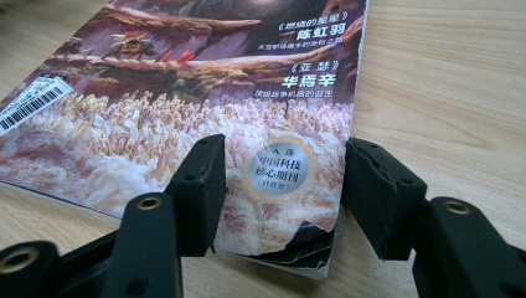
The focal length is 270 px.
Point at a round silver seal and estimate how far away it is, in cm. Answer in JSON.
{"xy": [278, 169], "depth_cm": 9.8}
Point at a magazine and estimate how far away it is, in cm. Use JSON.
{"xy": [176, 71], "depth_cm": 15.4}
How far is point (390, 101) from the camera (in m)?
0.133
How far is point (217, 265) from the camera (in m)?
0.095
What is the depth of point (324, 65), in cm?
12.8
